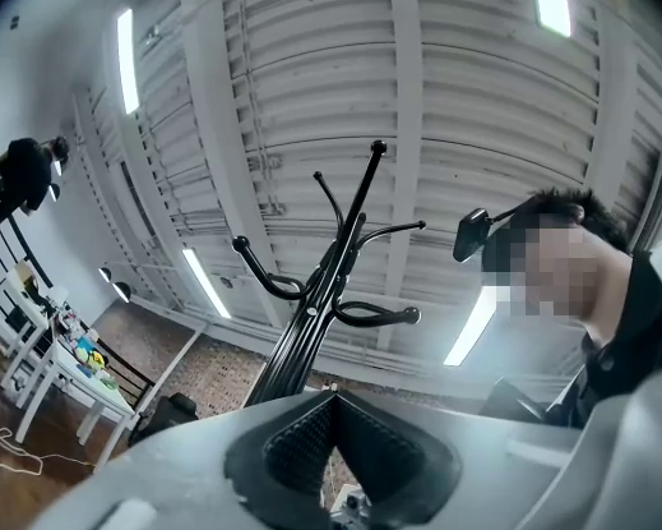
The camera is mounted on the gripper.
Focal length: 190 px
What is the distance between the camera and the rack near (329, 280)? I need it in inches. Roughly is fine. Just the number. 11
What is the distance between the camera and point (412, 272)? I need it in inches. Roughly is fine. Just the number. 79
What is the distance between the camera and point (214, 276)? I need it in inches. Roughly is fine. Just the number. 118
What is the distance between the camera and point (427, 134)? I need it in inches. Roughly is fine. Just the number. 51
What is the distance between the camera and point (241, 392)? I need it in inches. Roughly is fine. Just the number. 98
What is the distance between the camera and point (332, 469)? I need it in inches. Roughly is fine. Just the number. 61
